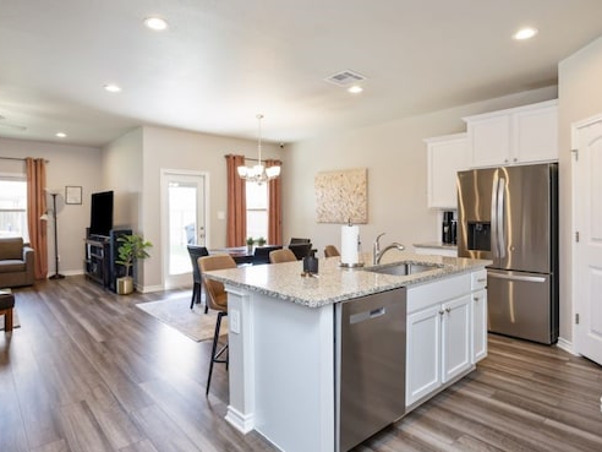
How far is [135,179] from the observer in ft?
21.3

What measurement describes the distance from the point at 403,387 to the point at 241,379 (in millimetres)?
1007

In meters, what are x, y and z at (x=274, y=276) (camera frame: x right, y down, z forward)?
(-0.18, 0.33, 2.46)

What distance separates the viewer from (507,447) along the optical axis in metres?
2.19

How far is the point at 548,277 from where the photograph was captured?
3724mm

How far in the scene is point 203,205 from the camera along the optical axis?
6.92m

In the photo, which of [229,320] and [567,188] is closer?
[229,320]

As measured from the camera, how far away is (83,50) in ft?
10.6

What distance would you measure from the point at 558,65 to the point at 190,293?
574 cm

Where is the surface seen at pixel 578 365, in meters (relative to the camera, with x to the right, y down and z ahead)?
(2.40, 1.21, 3.31)

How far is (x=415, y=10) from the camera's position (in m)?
2.65

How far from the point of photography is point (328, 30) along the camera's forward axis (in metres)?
2.92

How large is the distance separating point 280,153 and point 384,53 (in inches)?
189

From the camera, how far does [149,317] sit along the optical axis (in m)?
4.78

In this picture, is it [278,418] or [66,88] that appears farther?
[66,88]

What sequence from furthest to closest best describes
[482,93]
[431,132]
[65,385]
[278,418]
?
1. [431,132]
2. [482,93]
3. [65,385]
4. [278,418]

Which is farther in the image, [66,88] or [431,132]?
[431,132]

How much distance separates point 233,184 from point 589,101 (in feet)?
18.0

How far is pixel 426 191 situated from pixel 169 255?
14.5 feet

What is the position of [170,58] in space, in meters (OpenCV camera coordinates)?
(-1.23, -1.58, 3.41)

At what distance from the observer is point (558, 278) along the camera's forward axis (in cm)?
375

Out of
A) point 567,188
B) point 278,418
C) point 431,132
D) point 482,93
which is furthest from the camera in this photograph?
point 431,132

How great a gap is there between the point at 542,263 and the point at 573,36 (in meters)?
2.08
